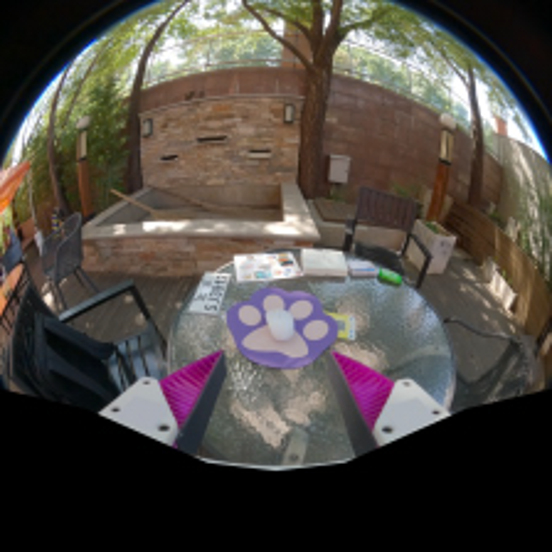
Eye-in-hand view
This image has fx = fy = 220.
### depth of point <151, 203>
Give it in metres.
3.006 metres.

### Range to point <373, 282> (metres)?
0.679 metres.

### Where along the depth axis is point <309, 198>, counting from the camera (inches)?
120.6 inches.

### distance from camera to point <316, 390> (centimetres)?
38.0 centimetres.

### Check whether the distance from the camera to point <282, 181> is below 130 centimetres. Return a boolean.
False

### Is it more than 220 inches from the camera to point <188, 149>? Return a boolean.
False

